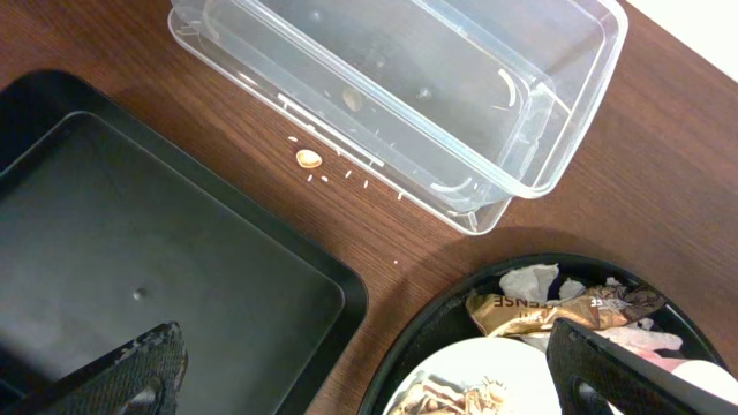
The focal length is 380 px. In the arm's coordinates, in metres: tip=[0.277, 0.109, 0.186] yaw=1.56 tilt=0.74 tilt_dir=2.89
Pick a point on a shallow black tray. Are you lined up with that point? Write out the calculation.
Shallow black tray: pixel (442, 326)
Where the gripper would land if lowered straight down: (313, 318)
Gap right in the picture ≈ 0.102 m
Gap up in the picture ≈ -0.007 m
Picture right, in the arm's axes = (cos(yaw), sin(yaw)) = (cos(1.56), sin(1.56)) = (0.011, 1.000)
Picture up, in the arm's axes = (-sin(yaw), cos(yaw)) = (-1.000, 0.011)
Move = gap right × picture right + gap up × picture up = 0.102 × (0.011, 1.000) + (-0.007) × (-1.000, 0.011) = (0.008, 0.102) m
Goal = tip + move = (0.277, 0.109) + (0.008, 0.102) = (0.285, 0.211) m
Distance to move = √(0.008² + 0.102²) = 0.102 m
Lined up (within 0.02 m)? 0.102 ≥ 0.02, so no
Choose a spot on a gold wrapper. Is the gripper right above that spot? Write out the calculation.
Gold wrapper: pixel (608, 307)
Where the gripper would land if lowered straight down: (313, 318)
Gap right in the picture ≈ 0.220 m
Gap up in the picture ≈ 0.009 m
Picture right, in the arm's axes = (cos(yaw), sin(yaw)) = (cos(1.56), sin(1.56)) = (0.011, 1.000)
Picture up, in the arm's axes = (-sin(yaw), cos(yaw)) = (-1.000, 0.011)
Move = gap right × picture right + gap up × picture up = 0.220 × (0.011, 1.000) + 0.009 × (-1.000, 0.011) = (-0.007, 0.220) m
Goal = tip + move = (0.277, 0.109) + (-0.007, 0.220) = (0.270, 0.329) m
Distance to move = √((-0.007)² + 0.220²) = 0.220 m
Lined up (within 0.02 m)? 0.220 ≥ 0.02, so no
